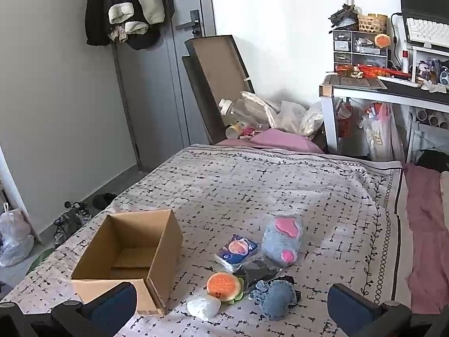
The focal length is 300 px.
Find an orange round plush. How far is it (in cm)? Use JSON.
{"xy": [223, 285], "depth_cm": 47.6}
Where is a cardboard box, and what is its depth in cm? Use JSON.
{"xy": [134, 248], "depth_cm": 64.0}
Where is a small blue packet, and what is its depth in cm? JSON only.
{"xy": [238, 248], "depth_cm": 56.6}
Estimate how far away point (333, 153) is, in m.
1.117
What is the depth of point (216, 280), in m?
0.486
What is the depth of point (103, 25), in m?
1.318
